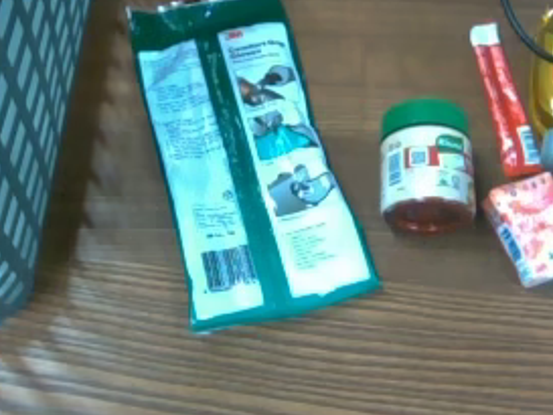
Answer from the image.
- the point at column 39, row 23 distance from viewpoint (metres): 0.375
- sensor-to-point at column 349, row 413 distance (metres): 0.456
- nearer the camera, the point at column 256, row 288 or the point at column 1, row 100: point at column 1, row 100
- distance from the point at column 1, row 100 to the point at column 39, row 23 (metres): 0.075
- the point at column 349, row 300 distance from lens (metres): 0.487
